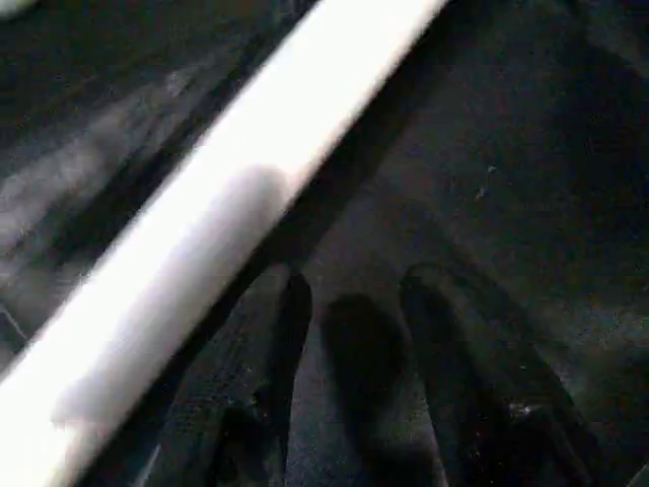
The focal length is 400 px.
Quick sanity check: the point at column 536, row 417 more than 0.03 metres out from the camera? Yes.
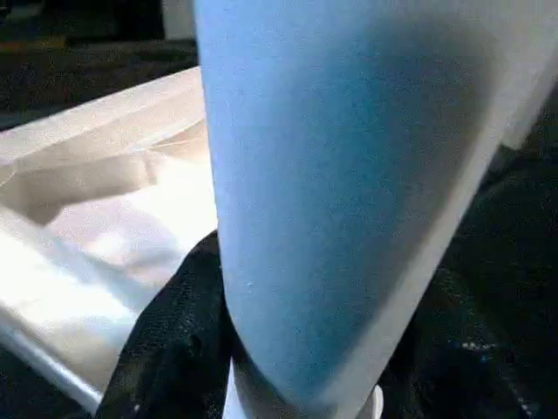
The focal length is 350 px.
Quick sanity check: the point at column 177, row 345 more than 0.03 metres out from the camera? Yes.
